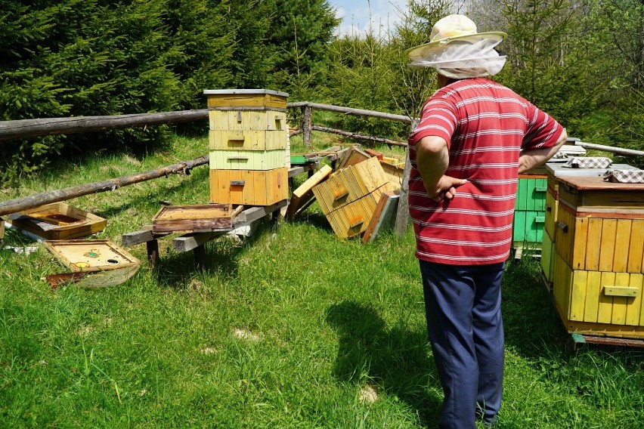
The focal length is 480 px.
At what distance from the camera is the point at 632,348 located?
10.1 ft

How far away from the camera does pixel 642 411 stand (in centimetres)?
269

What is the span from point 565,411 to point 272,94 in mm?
3650

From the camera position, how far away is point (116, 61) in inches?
286

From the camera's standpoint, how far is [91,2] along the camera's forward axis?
21.3ft

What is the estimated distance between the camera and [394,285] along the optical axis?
434 centimetres

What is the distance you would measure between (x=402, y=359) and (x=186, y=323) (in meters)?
1.58

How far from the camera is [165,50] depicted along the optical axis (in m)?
9.21

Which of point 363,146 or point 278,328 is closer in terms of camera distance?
point 278,328

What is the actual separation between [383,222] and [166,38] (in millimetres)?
6337

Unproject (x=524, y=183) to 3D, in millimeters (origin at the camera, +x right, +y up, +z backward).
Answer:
(2043, 309, -4828)

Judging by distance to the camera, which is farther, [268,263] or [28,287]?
[268,263]

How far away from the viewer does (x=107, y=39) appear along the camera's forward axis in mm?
7113

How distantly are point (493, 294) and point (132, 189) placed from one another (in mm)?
5588

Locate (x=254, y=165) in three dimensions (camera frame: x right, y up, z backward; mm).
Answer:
(-678, 496, -4789)

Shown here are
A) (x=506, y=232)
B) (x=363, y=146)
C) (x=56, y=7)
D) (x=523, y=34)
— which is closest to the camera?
(x=506, y=232)

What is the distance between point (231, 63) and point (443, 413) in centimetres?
1021

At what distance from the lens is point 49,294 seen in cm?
357

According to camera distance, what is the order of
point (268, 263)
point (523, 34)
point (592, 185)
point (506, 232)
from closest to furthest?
point (506, 232) → point (592, 185) → point (268, 263) → point (523, 34)

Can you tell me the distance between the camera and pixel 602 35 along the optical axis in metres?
15.3

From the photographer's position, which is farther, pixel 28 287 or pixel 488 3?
pixel 488 3

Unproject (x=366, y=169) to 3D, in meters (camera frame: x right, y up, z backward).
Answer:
(0.54, 0.54, -5.70)

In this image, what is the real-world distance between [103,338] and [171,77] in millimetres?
6161
